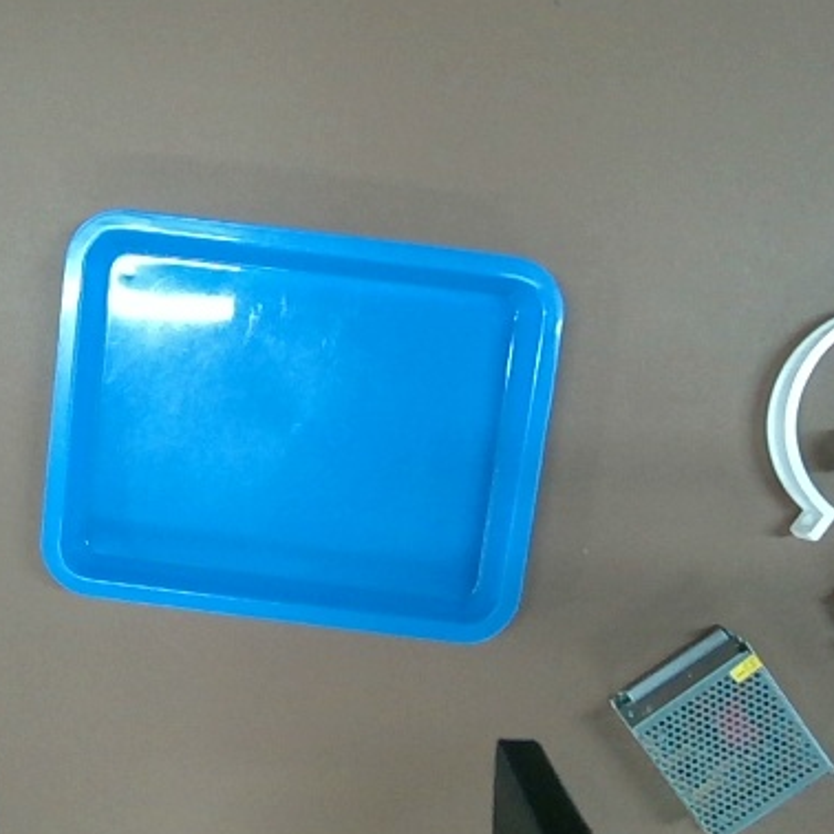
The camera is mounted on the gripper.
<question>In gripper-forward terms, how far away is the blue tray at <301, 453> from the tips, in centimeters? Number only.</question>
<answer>44.9</answer>
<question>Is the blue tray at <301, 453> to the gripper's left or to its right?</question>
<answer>right</answer>
